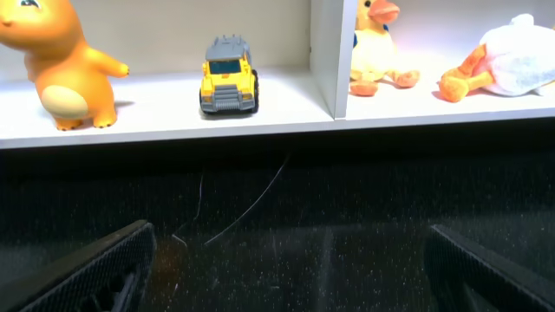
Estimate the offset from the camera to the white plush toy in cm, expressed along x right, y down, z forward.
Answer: (25.3, -9.5, 29.8)
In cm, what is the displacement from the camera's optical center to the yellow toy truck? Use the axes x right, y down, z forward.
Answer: (-4.2, -7.7, 28.5)
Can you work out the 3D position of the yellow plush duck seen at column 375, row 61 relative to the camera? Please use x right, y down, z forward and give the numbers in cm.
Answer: (13.2, -12.1, 35.7)
